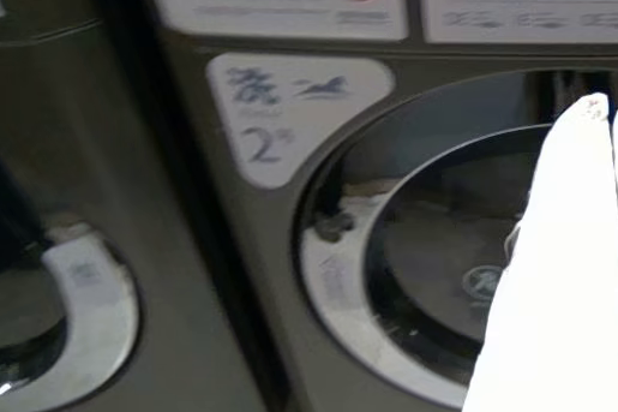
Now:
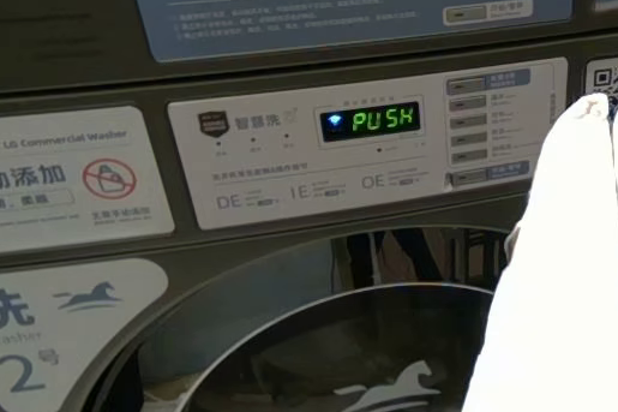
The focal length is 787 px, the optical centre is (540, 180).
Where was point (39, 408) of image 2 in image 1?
[271, 179]
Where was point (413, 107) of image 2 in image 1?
out of view
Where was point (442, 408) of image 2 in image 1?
hidden
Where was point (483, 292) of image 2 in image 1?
out of view
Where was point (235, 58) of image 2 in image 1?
out of view
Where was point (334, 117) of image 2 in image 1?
out of view
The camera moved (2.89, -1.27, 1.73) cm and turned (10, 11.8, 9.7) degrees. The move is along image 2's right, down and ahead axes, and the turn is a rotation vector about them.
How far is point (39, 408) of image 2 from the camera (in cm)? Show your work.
Same point in image 1: (271, 179)
Lens distortion: too large to triangulate
Estimated depth ≈ 62.7 cm
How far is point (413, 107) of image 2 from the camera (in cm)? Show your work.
Same point in image 1: out of view, so can't triangulate
Estimated depth ≈ 56.8 cm
